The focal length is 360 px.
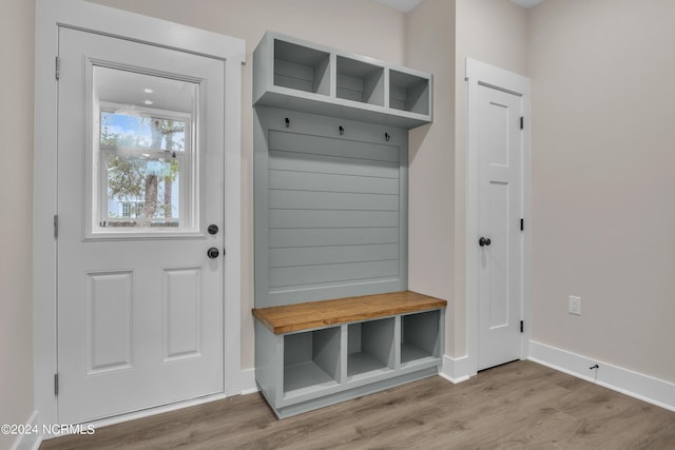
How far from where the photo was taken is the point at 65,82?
5.86ft

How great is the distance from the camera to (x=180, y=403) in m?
2.06

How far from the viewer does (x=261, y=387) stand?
7.19 feet

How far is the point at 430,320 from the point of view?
258 cm

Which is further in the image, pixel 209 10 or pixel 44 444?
pixel 209 10

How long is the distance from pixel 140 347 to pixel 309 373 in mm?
995

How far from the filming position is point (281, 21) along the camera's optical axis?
2.32 metres

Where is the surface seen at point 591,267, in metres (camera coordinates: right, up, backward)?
(1.75, -0.29, -2.45)

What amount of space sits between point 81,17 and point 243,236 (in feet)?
4.58

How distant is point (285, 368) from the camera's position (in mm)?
2354

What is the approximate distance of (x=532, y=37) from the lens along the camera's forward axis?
281 cm

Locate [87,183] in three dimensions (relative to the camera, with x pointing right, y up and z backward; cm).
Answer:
(-129, 21, -184)

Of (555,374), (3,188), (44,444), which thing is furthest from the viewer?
(555,374)

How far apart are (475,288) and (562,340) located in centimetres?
80

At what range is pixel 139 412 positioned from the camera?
196 cm

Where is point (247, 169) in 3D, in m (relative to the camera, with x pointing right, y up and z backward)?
(-0.56, 0.35, -2.22)

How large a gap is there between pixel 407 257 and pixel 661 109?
1810 mm

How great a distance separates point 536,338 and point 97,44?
11.5 ft

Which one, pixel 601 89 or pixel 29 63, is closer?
pixel 29 63

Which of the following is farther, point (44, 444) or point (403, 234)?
point (403, 234)

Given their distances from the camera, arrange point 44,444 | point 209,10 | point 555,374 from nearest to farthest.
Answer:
1. point 44,444
2. point 209,10
3. point 555,374

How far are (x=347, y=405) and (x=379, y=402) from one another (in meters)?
0.20

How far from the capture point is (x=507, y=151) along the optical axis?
272 cm
